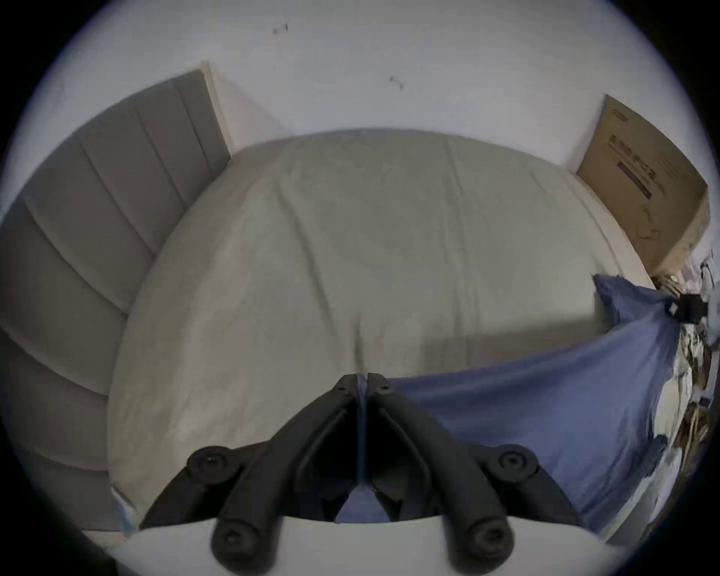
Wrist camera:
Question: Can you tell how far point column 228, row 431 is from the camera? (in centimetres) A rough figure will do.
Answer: 17 centimeters

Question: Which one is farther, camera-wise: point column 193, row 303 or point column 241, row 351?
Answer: point column 193, row 303

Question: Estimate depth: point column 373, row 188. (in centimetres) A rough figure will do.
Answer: 37 centimeters

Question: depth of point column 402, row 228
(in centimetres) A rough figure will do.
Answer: 31 centimeters

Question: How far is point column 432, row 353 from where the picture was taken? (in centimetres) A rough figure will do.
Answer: 21 centimeters

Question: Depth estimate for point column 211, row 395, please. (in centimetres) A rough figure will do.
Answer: 19 centimeters

